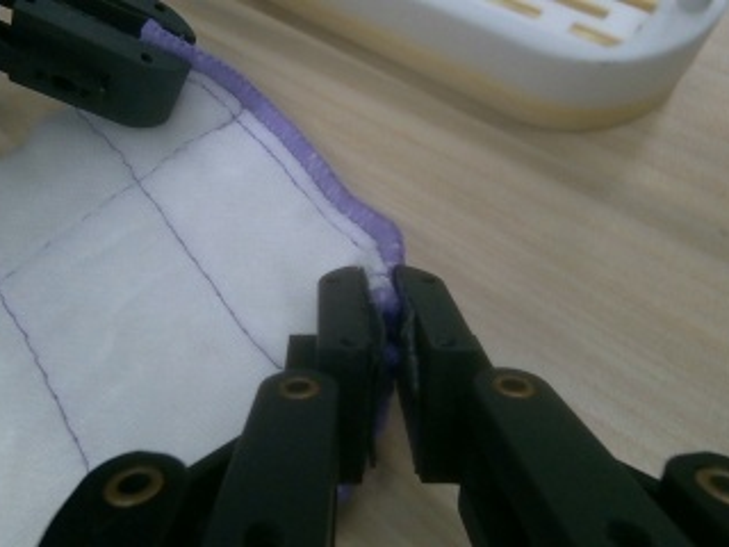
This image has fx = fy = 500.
(1) please estimate depth for pixel column 297, row 101
Give it in inches. Leave out the unit.
Solution: 6.4
(2) please estimate depth for pixel column 112, row 422
Give it in inches. Leave out the unit.
Solution: 3.9
(3) please estimate depth for pixel column 495, row 436
Give it in inches. Leave out the unit.
Solution: 2.5
(4) please estimate depth for pixel column 103, row 254
Give it in inches. Leave out the unit.
Solution: 5.2
(5) please estimate depth for pixel column 470, row 461
Give it in inches. Leave out the unit.
Solution: 2.9
(6) please estimate depth for pixel column 169, row 156
Give it in inches. Leave out the unit.
Solution: 5.9
